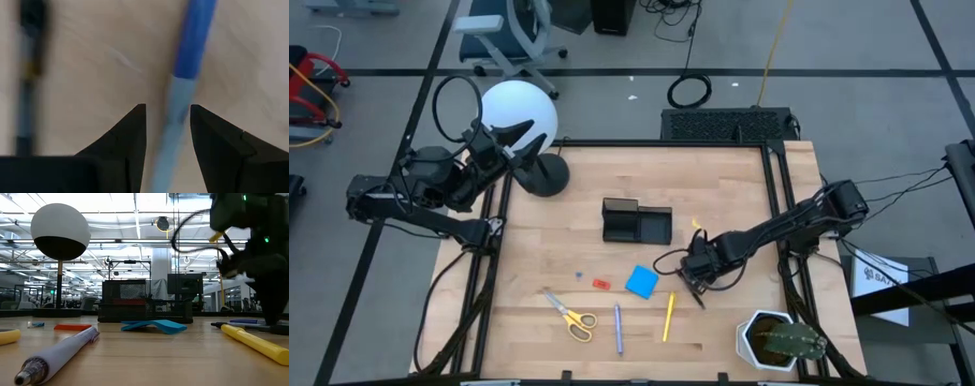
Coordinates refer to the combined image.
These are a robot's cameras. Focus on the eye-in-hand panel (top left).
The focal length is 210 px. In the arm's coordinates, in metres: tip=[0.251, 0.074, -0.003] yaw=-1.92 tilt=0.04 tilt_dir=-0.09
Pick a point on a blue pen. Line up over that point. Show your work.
Blue pen: pixel (188, 42)
Going straight down, the gripper lands at: (166, 109)
Offset right in the picture ≈ 0.009 m
Offset up in the picture ≈ 0.035 m
Picture right, in the arm's axes = (cos(yaw), sin(yaw)) = (cos(-1.92), sin(-1.92)) = (-0.342, -0.940)
Picture up, in the arm's axes = (-sin(yaw), cos(yaw)) = (0.940, -0.342)
Move = offset right × picture right + offset up × picture up = 0.009 × (-0.342, -0.940) + 0.035 × (0.940, -0.342) = (0.030, -0.020) m
Goal = tip + move = (0.251, 0.074) + (0.030, -0.020) = (0.281, 0.054) m
Length of the move = √(0.030² + (-0.020)²) = 0.036 m
Lined up to begin with (within 0.02 m)? 0.036 ≥ 0.02, so no
